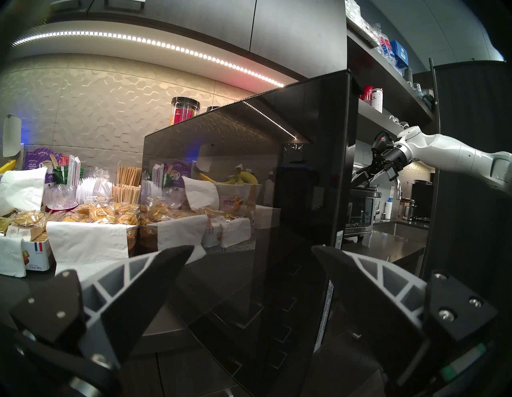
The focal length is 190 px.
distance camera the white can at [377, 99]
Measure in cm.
Looks like 103.9 centimetres.
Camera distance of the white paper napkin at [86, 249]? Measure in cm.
That's 34.3 centimetres.
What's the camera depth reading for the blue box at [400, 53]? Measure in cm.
Its depth is about 107.2 centimetres.
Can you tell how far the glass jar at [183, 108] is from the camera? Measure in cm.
60.9 centimetres, roughly.
